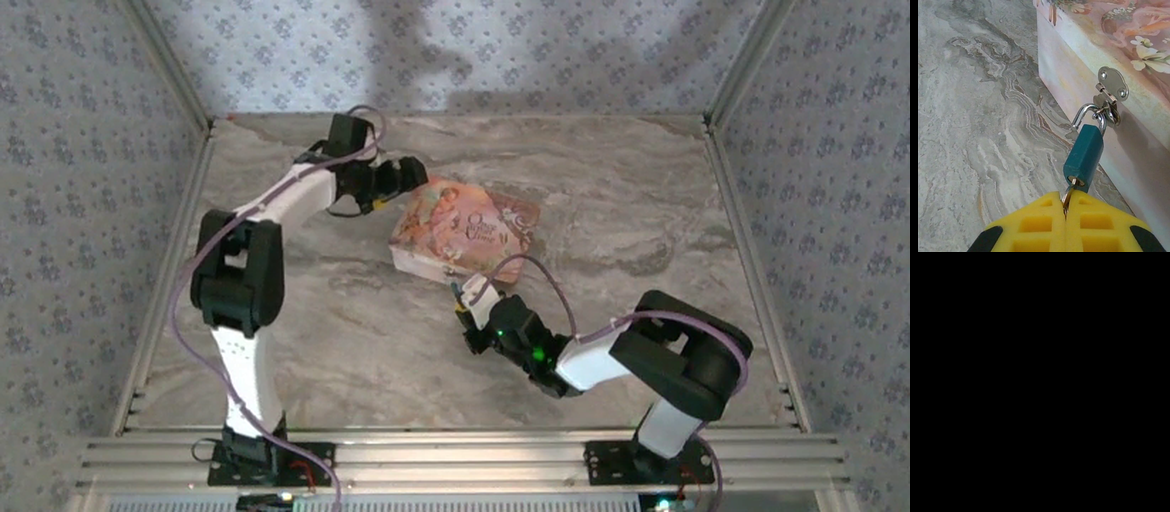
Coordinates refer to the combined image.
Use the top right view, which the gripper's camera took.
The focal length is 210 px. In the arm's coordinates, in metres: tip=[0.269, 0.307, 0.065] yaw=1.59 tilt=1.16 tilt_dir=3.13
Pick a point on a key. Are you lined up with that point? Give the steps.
Key: pixel (1072, 183)
Where the gripper would land if lowered vertically: (1061, 231)
Error right in the image ~ 0.002 m
Error up in the image ~ 0.006 m
Image right, in the arm's axes = (cos(yaw), sin(yaw)) = (cos(1.59), sin(1.59)) = (-0.019, 1.000)
Image up, in the arm's axes = (-sin(yaw), cos(yaw)) = (-1.000, -0.019)
Move = error right * image right + error up * image up = 0.002 * (-0.019, 1.000) + 0.006 * (-1.000, -0.019) = (-0.006, 0.002) m
Target = tip + move = (0.269, 0.307) + (-0.006, 0.002) = (0.263, 0.309) m
Distance to move = sqrt((-0.006)**2 + 0.002**2) = 0.006 m
Lined up (within 0.02 m)? 0.006 < 0.02, so yes
